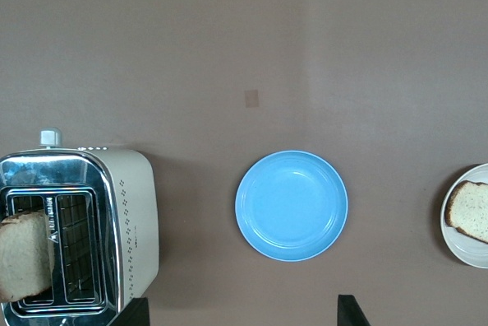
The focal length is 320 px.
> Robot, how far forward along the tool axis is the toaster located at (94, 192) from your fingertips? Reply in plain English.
Moving straight along its axis, the tool tip reaches the level of the toaster after 227mm.
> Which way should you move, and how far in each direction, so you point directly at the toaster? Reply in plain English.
In the wrist camera view, aligning the jaws with the toaster takes a move of 200mm to the left and 31mm up.
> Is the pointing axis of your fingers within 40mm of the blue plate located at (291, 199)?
nope
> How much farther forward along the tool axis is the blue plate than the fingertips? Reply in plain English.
Along the gripper's pointing direction, the blue plate lies ahead of the fingertips by 412mm.
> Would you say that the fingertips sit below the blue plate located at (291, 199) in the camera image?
Yep.
